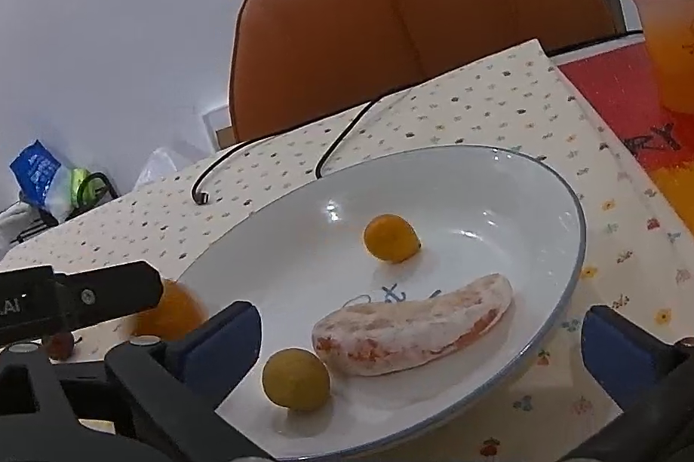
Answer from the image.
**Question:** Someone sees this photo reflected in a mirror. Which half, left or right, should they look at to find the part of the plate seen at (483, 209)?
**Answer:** Left.

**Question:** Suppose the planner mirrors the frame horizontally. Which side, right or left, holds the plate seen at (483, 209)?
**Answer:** Left.

